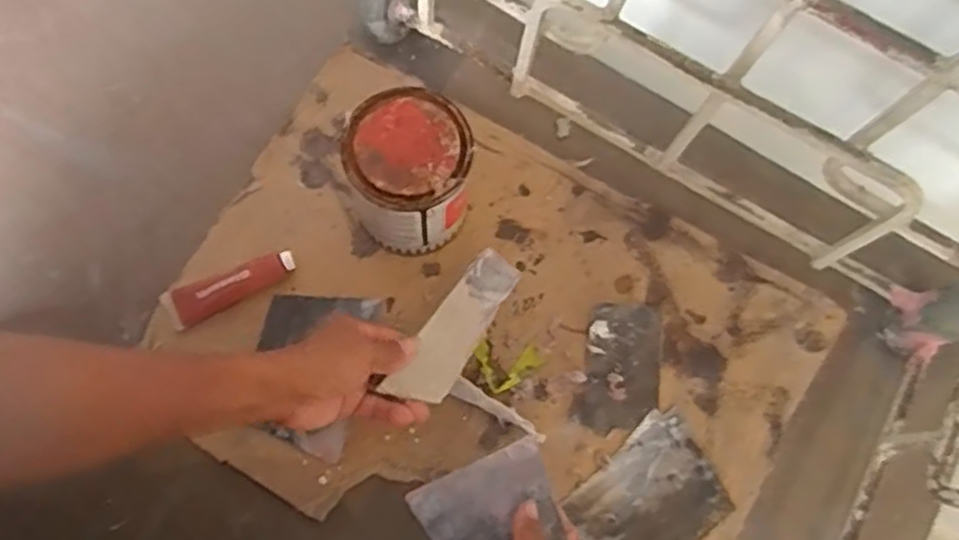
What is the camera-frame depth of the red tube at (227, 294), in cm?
65.9
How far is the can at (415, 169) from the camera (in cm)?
63.1
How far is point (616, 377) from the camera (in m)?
0.639
